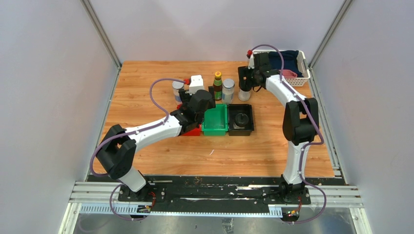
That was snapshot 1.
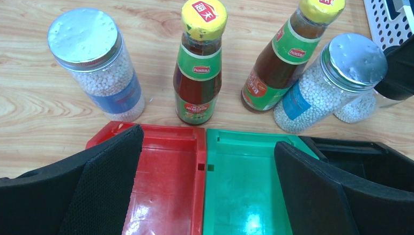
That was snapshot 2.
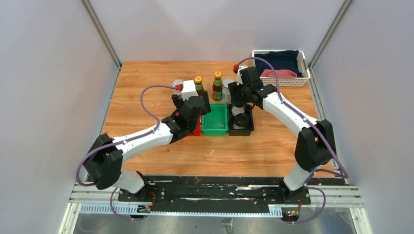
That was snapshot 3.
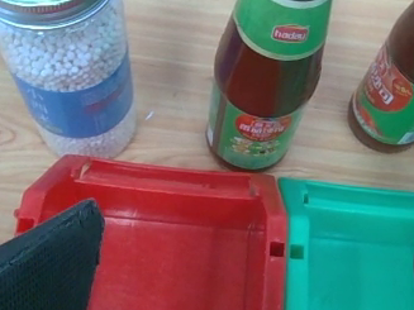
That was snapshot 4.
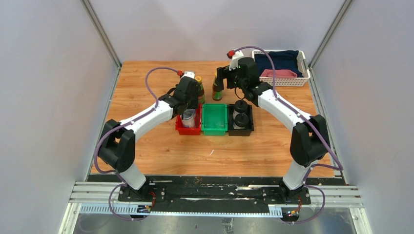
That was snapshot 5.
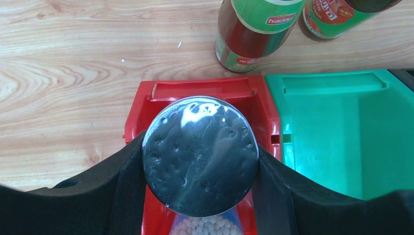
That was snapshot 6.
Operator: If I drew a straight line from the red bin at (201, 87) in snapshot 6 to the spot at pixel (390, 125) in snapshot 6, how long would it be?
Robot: They're about 7 inches apart.
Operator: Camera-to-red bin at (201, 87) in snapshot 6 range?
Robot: That's 9 inches.
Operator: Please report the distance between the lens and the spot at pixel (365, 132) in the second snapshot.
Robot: Depth: 14 inches.
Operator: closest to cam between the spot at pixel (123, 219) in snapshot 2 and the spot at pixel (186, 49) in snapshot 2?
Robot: That's the spot at pixel (123, 219) in snapshot 2.
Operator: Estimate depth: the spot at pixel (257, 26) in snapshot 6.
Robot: Maybe 5 inches.
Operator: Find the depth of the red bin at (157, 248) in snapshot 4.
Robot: Somewhere near 13 inches.
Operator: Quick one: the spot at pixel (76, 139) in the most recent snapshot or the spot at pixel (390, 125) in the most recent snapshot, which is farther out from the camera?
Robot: The spot at pixel (76, 139) in the most recent snapshot, I'd say.
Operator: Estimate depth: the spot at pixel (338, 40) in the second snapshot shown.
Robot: That's 8 inches.
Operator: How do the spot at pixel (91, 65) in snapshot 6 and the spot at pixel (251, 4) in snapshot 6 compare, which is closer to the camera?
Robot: Going with the spot at pixel (251, 4) in snapshot 6.
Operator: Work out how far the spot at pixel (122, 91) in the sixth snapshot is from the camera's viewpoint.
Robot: Estimated at 10 inches.
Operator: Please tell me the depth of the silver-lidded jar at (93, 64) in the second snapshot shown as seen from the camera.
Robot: I'd say 7 inches.
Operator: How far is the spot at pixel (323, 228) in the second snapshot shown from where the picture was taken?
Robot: It's 3 inches away.
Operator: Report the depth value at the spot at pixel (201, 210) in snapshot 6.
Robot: Maybe 4 inches.
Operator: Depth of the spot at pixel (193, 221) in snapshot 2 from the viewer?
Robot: 8 inches, roughly.
